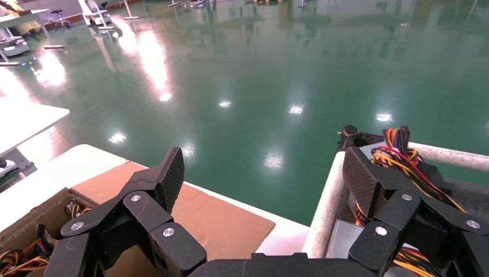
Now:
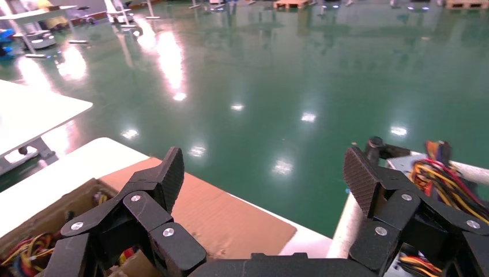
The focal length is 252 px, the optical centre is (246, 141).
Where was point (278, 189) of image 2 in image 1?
[267, 183]
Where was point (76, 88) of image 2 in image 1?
[55, 94]
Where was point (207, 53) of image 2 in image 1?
[189, 51]
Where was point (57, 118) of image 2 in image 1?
[34, 127]
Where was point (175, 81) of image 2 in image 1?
[159, 81]
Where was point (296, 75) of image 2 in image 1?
[280, 69]
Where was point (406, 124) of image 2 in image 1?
[390, 111]
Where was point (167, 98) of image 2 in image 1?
[151, 100]
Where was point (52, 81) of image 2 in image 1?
[29, 89]
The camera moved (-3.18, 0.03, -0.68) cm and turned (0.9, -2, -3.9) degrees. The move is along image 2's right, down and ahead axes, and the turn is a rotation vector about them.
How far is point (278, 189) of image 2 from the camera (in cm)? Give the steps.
Same point in image 1: (267, 183)
Lens distortion: small
Without the rotation = (267, 183) rotated by (-0.9, 2, 3.9) degrees = (273, 189)
Shift in x = 273 - 278 = -5 px, too small to triangulate
Depth ≈ 163.1 cm
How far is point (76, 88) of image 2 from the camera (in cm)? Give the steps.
Same point in image 1: (55, 94)
Lens distortion: small
Without the rotation = (55, 94) rotated by (-0.9, 2, 3.9) degrees = (72, 87)
Shift in x = 72 - 76 = -4 px, too small to triangulate
Depth ≈ 317.4 cm
